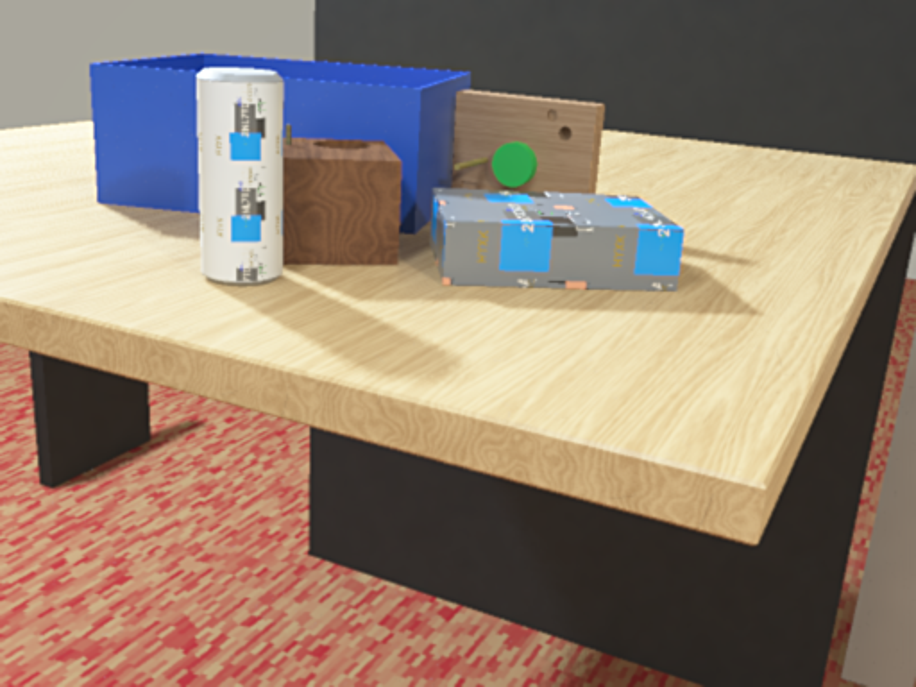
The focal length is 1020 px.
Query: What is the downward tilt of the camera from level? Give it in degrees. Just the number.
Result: 19
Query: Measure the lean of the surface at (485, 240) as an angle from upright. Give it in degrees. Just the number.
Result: 0
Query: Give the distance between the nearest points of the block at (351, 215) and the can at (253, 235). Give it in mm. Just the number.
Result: 14
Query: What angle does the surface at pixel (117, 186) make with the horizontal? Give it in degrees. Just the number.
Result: 90
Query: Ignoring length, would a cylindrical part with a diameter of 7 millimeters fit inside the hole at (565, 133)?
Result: yes
